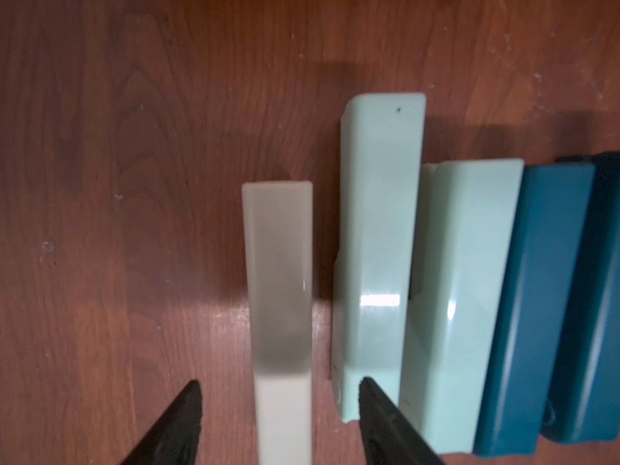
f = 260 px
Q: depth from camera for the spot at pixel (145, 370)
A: The spot at pixel (145, 370) sits about 13.9 cm away.
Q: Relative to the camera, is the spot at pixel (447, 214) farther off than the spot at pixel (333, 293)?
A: nope
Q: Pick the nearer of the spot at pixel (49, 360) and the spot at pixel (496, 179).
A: Going with the spot at pixel (496, 179).
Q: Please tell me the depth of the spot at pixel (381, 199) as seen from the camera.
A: About 10.7 cm from the camera.
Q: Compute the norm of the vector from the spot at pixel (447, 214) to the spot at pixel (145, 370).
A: Roughly 17.2 cm.
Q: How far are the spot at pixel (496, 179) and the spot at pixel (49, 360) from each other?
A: 23.4 cm or so.
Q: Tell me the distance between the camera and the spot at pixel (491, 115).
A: That's 14.0 cm.
